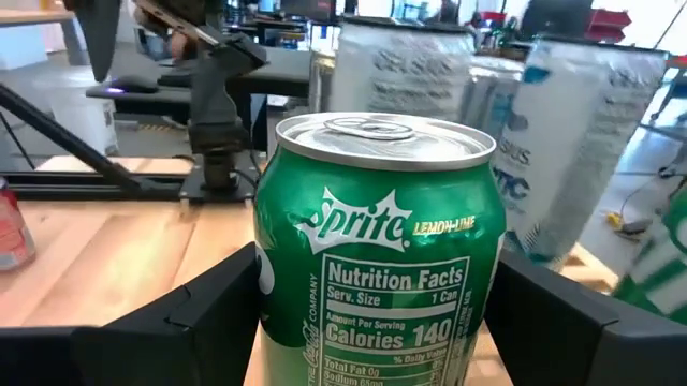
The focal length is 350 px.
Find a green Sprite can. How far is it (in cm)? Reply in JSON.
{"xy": [380, 216], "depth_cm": 6.8}
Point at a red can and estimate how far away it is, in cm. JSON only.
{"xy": [17, 247], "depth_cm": 43.3}
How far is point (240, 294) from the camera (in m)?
0.080
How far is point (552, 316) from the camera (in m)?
0.070
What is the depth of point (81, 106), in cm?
230.5
